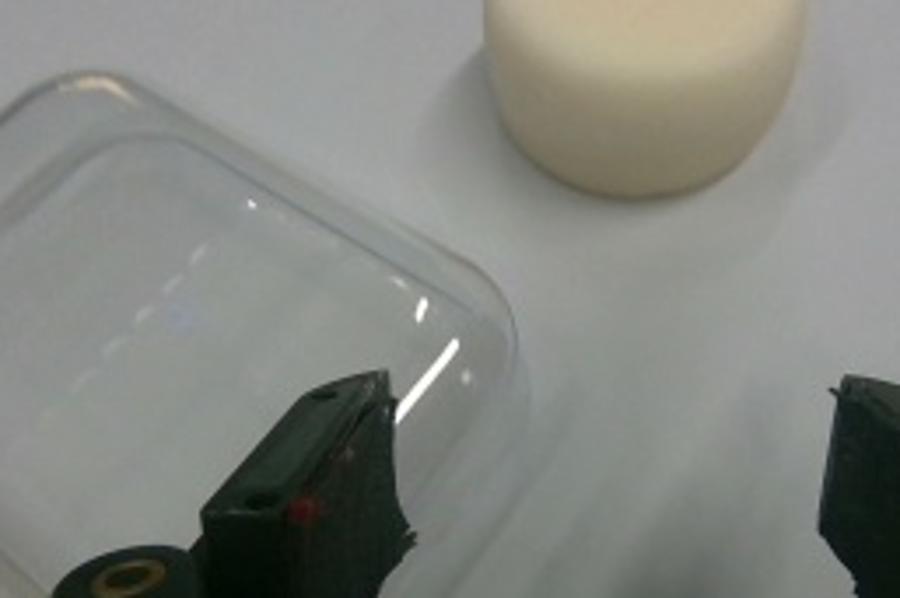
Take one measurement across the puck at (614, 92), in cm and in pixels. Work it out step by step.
True span ≈ 5.8 cm
Edge pixels: (495, 92), (786, 92)
Span in pixels = 786 - 495 = 291 px
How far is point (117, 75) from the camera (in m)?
0.200
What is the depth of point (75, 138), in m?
0.191
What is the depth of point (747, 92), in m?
0.142
